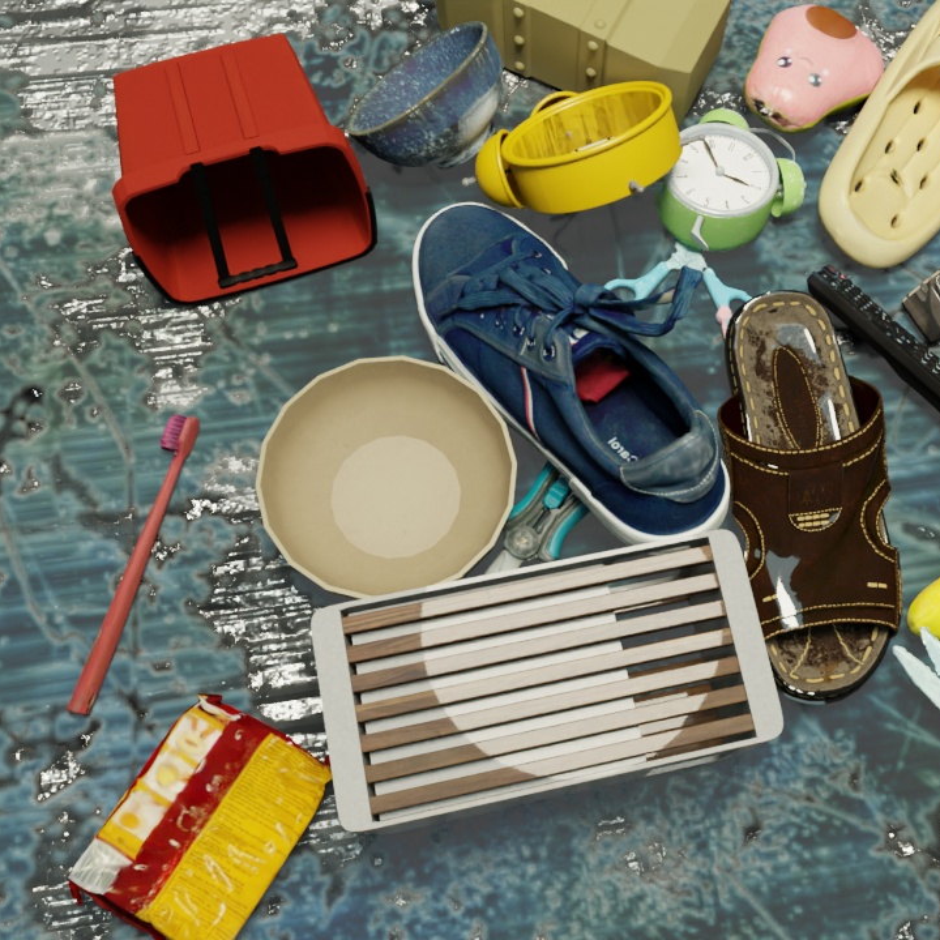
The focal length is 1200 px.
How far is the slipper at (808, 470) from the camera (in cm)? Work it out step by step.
Edge pixels: (779, 290), (842, 697)
Physical span across the line of sight: about 25.4 cm
Span in pixels = sqrt((842 - 779)^2 + (697 - 290)^2) = 412 px
Distance from the camera = focal length * physical span / span in pixels = 1200 * 25.4 / 412 = 74.0 cm
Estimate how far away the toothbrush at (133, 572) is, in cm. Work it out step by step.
Edge pixels: (186, 416), (81, 715)
Physical span across the line of sight: about 19.1 cm
Span in pixels = sqrt((186 - 81)^2 + (715 - 416)^2) = 317 px
Distance from the camera = focal length * physical span / span in pixels = 1200 * 19.1 / 317 = 72.3 cm
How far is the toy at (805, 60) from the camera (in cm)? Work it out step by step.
Edge pixels: (851, 22), (766, 122)
Physical span across the line of sight: about 9.3 cm
Span in pixels = sqrt((851 - 766)^2 + (122 - 22)^2) = 131 px
Distance from the camera = focal length * physical span / span in pixels = 1200 * 9.3 / 131 = 85.2 cm
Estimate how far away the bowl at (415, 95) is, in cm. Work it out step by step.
Edge pixels: (353, 107), (501, 106)
Physical span across the line of sight: about 9.9 cm
Span in pixels = sqrt((501 - 353)^2 + (107 - 106)^2) = 148 px
Distance from the camera = focal length * physical span / span in pixels = 1200 * 9.9 / 148 = 80.3 cm
